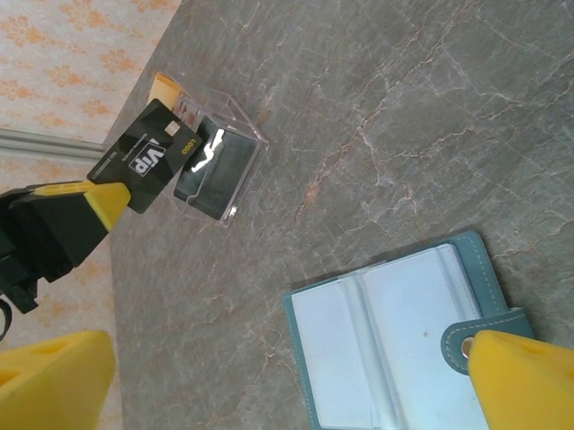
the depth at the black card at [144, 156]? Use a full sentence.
Looking through the camera, the black card at [144, 156] is about 298 mm away.

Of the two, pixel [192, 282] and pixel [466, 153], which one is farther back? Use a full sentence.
Comparing pixel [192, 282] with pixel [466, 153], the object at greater depth is pixel [192, 282].

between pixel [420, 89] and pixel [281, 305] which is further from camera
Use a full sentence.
Of pixel [420, 89] and pixel [281, 305], the one with the larger depth is pixel [281, 305].

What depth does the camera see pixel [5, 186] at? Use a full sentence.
Pixel [5, 186] is at a depth of 679 mm.

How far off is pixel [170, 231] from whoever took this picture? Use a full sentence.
Pixel [170, 231] sits 480 mm from the camera.

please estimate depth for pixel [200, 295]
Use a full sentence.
Pixel [200, 295] sits 413 mm from the camera.

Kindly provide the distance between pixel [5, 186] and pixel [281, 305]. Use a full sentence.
The vector from pixel [5, 186] to pixel [281, 305] has a length of 663 mm.

